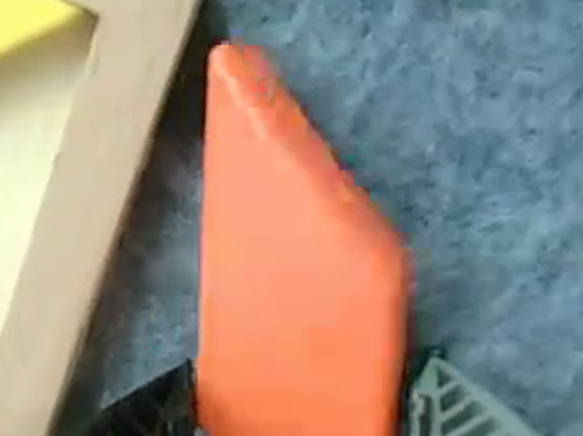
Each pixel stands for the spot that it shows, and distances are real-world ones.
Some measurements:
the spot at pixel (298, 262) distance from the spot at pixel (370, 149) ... 19 millimetres
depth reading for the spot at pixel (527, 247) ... 118 millimetres
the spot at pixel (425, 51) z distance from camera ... 111 millimetres
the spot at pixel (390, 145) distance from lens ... 115 millimetres
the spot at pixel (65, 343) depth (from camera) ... 113 millimetres
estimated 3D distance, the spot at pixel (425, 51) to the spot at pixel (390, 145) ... 12 millimetres
